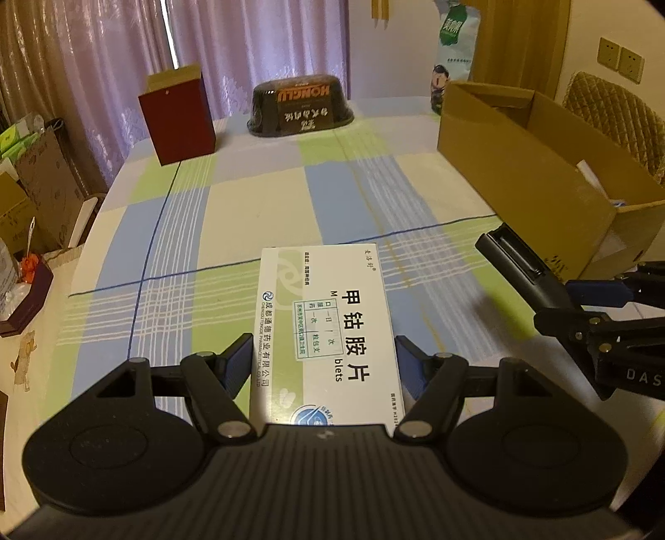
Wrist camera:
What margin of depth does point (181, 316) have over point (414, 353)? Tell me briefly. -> Looks like 162 mm.
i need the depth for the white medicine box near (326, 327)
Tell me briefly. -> 150 mm.
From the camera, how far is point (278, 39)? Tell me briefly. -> Approximately 1139 mm.
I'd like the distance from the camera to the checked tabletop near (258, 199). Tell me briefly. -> 405 mm from the camera.
